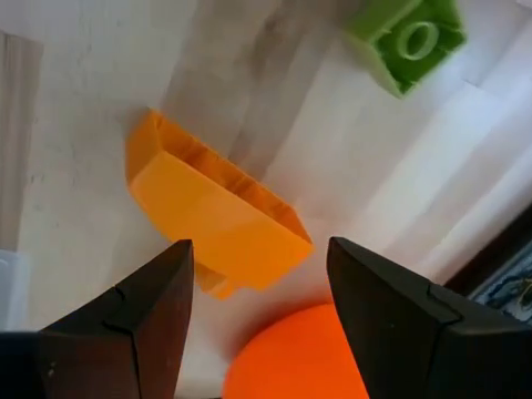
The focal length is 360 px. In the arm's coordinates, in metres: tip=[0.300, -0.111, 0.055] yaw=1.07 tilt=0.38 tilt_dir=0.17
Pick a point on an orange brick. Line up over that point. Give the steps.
Orange brick: pixel (213, 226)
Where the gripper would land: (228, 163)
Offset right in the image: about -0.011 m
Offset up in the image: about -0.018 m
Image right, in the arm's axes = (cos(yaw), sin(yaw)) = (cos(1.07), sin(1.07)) = (0.480, 0.877)
Image up, in the arm's axes = (-sin(yaw), cos(yaw)) = (-0.877, 0.480)
Move = offset right * image right + offset up * image up = -0.011 * (0.480, 0.877) + (-0.018) * (-0.877, 0.480) = (0.011, -0.018) m
New position = tip + move = (0.300, -0.111) + (0.011, -0.018) = (0.311, -0.129) m
Length of the move = sqrt(0.011^2 + (-0.018)^2) = 0.021 m
Lined up to begin with (within 0.02 m)? 0.021 >= 0.02, so no
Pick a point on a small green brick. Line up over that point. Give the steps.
Small green brick: pixel (408, 40)
Where the gripper would land: (228, 163)
Offset right in the image: about 0.066 m
Offset up in the image: about 0.046 m
Image right, in the arm's axes = (cos(yaw), sin(yaw)) = (cos(1.07), sin(1.07)) = (0.480, 0.877)
Image up, in the arm's axes = (-sin(yaw), cos(yaw)) = (-0.877, 0.480)
Move = offset right * image right + offset up * image up = 0.066 * (0.480, 0.877) + 0.046 * (-0.877, 0.480) = (-0.009, 0.080) m
New position = tip + move = (0.300, -0.111) + (-0.009, 0.080) = (0.291, -0.031) m
Length of the move = sqrt((-0.009)^2 + 0.080^2) = 0.081 m
Lined up to begin with (within 0.02 m)? 0.081 >= 0.02, so no
